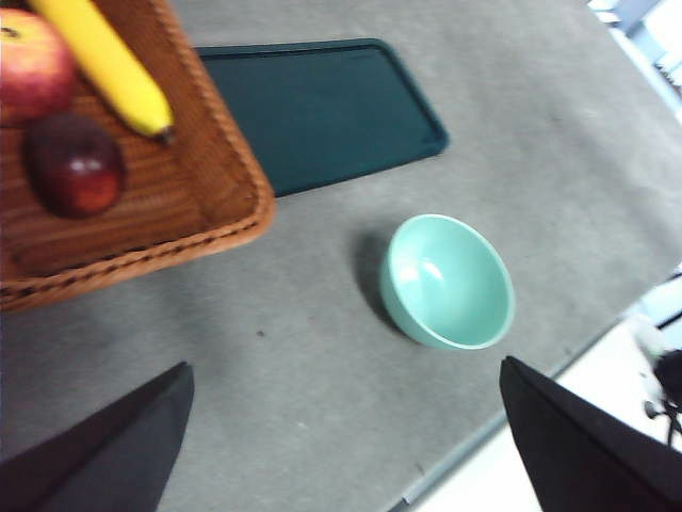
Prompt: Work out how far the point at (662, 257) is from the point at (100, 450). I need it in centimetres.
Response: approximately 73.9 centimetres

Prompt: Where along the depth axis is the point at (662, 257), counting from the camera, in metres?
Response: approximately 0.657 metres

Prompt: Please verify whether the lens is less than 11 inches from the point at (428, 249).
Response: no

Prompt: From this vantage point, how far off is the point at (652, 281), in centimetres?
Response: approximately 62.3 centimetres

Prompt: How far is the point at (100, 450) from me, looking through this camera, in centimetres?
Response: approximately 8.4 centimetres

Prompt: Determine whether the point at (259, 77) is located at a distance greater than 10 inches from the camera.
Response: yes

